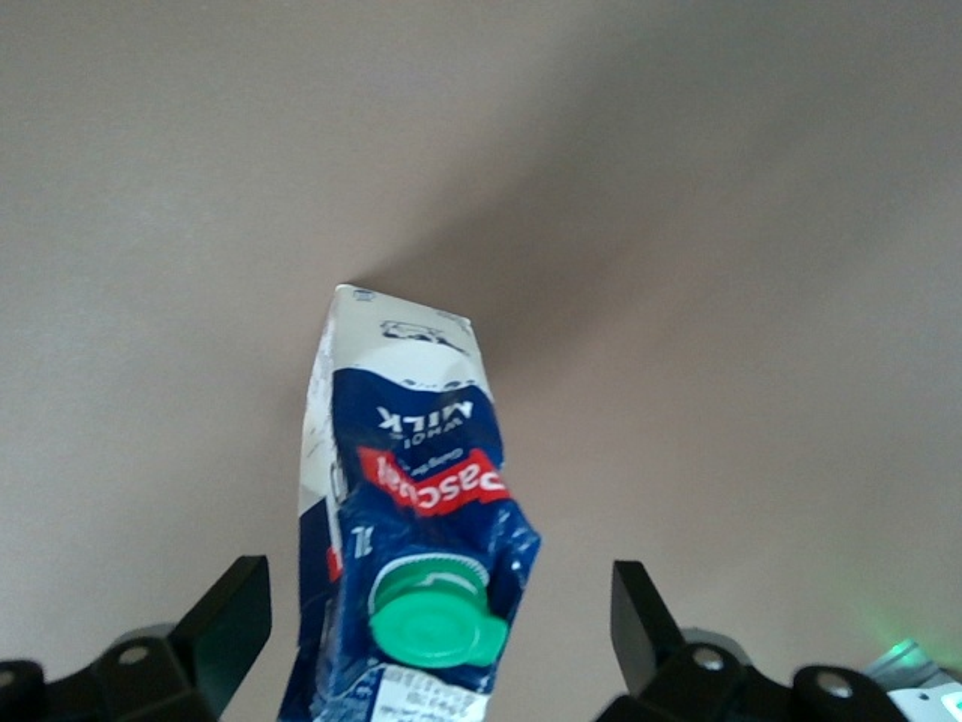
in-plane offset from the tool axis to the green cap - left: 0.1 inches, down: 0.2 inches
